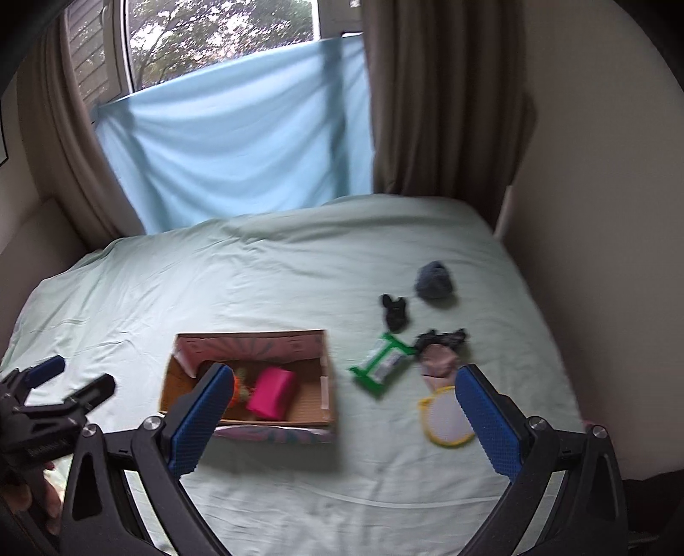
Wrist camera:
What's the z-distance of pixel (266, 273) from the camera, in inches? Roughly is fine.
27 in

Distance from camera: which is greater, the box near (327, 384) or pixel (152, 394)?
pixel (152, 394)

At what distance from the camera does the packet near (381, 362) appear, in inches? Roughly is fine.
19 in

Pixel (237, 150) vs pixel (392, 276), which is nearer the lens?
pixel (392, 276)

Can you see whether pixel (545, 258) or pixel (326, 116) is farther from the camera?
pixel (326, 116)

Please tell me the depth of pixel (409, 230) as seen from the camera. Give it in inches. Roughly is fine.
30 in

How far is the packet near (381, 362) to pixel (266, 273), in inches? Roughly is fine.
15 in

